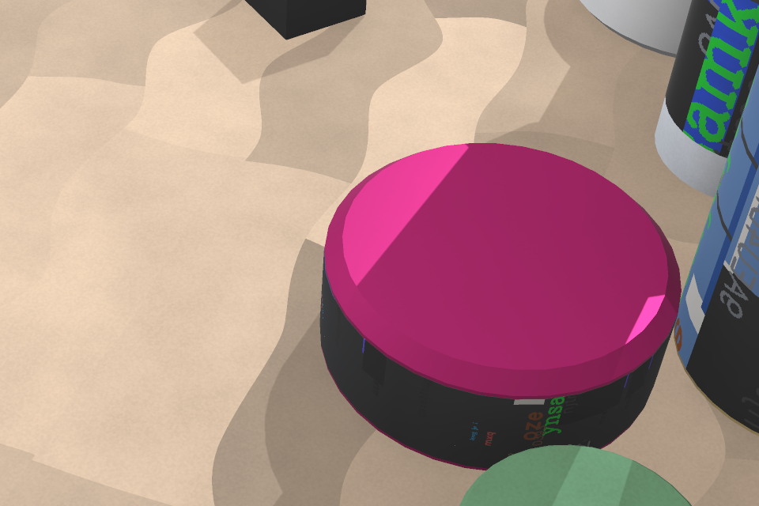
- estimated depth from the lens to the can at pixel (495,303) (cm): 29.1
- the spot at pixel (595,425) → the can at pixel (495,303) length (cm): 3.6
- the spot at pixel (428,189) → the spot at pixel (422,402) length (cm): 5.8
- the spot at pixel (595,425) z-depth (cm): 29.2
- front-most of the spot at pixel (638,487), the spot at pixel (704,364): spot at pixel (638,487)
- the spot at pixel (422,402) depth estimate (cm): 28.6
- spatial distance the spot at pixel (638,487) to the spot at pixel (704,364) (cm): 5.8
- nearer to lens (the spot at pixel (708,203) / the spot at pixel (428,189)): spot at pixel (428,189)
